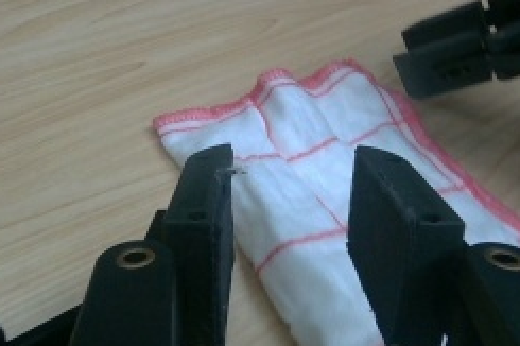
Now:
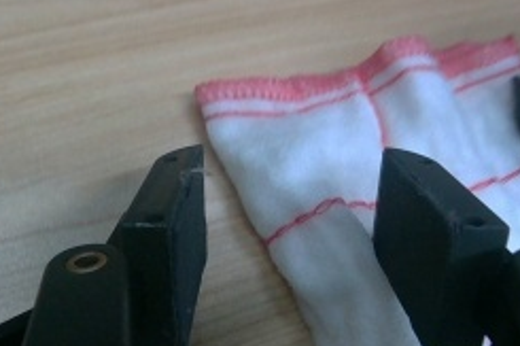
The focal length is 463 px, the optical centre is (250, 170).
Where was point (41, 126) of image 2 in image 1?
[54, 154]
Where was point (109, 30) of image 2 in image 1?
[82, 98]
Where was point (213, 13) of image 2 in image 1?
[144, 76]
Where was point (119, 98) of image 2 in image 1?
[96, 132]
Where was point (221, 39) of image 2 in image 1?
[151, 89]
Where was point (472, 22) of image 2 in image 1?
[317, 46]
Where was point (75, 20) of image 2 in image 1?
[61, 96]
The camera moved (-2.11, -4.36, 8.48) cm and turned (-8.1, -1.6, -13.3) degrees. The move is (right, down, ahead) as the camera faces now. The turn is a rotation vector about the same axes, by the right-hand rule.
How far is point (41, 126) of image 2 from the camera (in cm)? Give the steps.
Match in image 1: (54, 154)
Lens distortion: small
Corrected for the turn = (54, 154) rotated by (8.1, 1.6, 13.3) degrees = (82, 45)
Disparity in y = 45 - 126 = -81 px
Pixels from centre = 45 - 170 = -125 px
Depth = (focal length * move down - pixels from centre * move ahead) / disparity = (463 * (-4.36) - (-125) * 8.48) / (-81) = (-2018.68 - (-1060)) / (-81) = -958.68 / (-81) = 11.8 cm
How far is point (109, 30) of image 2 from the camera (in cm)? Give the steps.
Match in image 1: (82, 98)
Lens distortion: small
Corrected for the turn = (82, 98) rotated by (8.1, 1.6, 13.3) degrees = (120, -6)
Disparity in y = -6 - 30 = -36 px
Pixels from centre = -6 - 170 = -176 px
Depth = (focal length * move down - pixels from centre * move ahead) / disparity = (463 * (-4.36) - (-176) * 8.48) / (-36) = (-2018.68 - (-1492.48)) / (-36) = -526.2 / (-36) = 14.6 cm
